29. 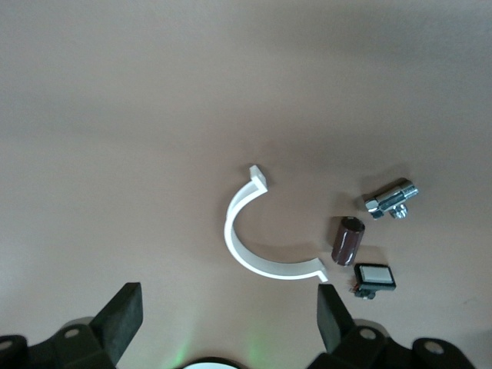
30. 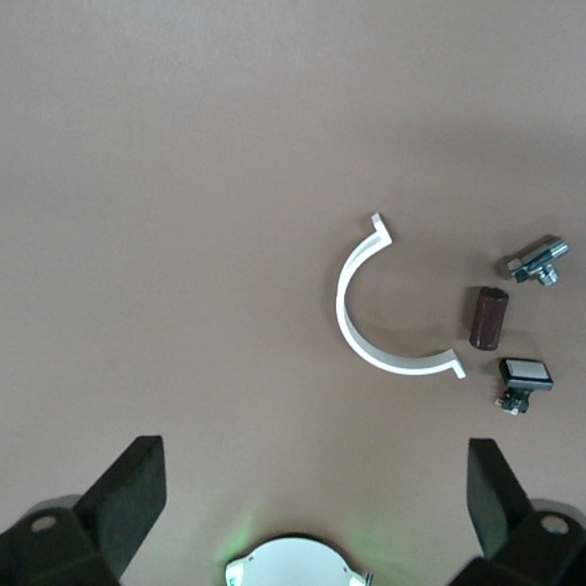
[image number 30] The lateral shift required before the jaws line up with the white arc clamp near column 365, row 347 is 3 cm right.
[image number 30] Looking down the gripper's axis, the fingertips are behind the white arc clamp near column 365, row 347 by 38 cm.
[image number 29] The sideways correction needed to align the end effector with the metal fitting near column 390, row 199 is 18 cm right.
